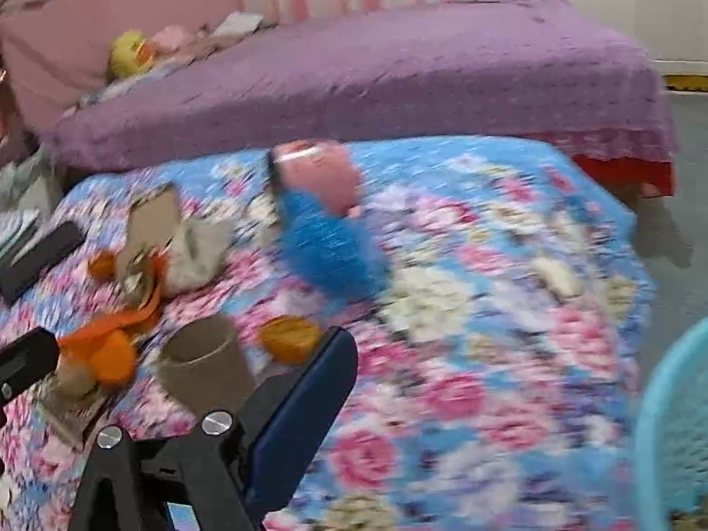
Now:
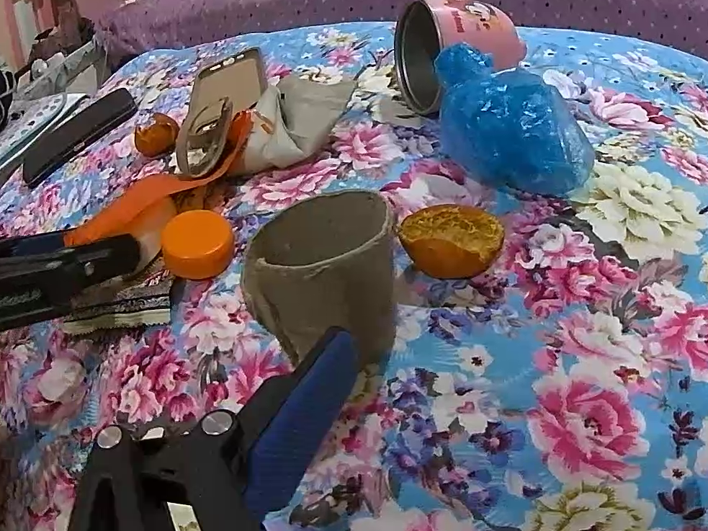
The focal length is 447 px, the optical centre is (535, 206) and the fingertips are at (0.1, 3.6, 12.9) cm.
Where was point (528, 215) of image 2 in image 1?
[350, 315]
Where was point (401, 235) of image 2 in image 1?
[261, 338]
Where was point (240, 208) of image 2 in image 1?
[166, 324]
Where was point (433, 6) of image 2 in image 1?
[280, 157]
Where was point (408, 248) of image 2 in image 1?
[267, 346]
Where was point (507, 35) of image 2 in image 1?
[338, 169]
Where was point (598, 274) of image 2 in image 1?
[388, 355]
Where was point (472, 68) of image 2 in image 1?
[301, 210]
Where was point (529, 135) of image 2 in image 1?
[334, 260]
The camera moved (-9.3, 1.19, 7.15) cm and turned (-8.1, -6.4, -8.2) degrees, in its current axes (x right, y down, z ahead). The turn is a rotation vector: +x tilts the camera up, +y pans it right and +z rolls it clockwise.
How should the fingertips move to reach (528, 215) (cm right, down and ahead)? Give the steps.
Match in image 1: (350, 315)
Lens distortion: too large to triangulate
Depth by eye ≈ 21.2 cm
Right of the camera = (x - centre x) * depth / focal length = (528 - 535) * 21.2 / 447 = -0.3 cm
Down from the camera = (y - centre y) * depth / focal length = (215 - 206) * 21.2 / 447 = 0.4 cm
Offset = (right, down, depth) - fingertips = (-0.3, 0.4, 21.2) - (0.1, 3.6, 12.9) = (-0.4, -3.2, 8.3) cm
If I closed now, would that point be between the fingertips? no
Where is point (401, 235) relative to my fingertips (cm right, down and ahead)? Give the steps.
Match in image 1: (261, 338)
Lens distortion: too large to triangulate
Depth by eye ≈ 17.7 cm
Right of the camera ≈ -5.5 cm
Down from the camera ≈ 1.2 cm
Offset = (right, down, depth) - fingertips = (-5.5, 1.2, 17.7) - (0.1, 3.6, 12.9) = (-5.6, -2.4, 4.8) cm
If I closed now, would that point be between the fingertips? no
